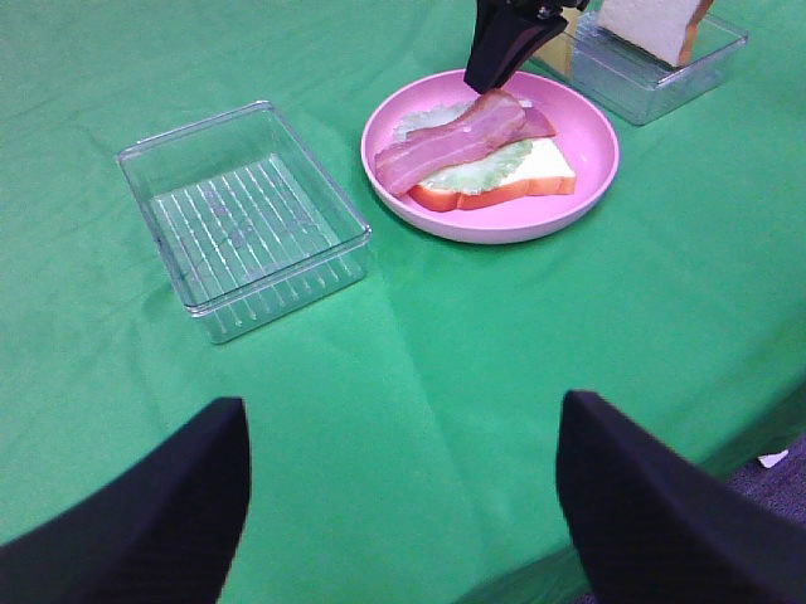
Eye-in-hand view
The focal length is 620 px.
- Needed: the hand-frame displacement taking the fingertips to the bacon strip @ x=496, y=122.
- right by 88 mm, up by 6 mm, forward by 434 mm
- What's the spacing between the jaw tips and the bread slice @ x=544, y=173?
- approx. 412 mm
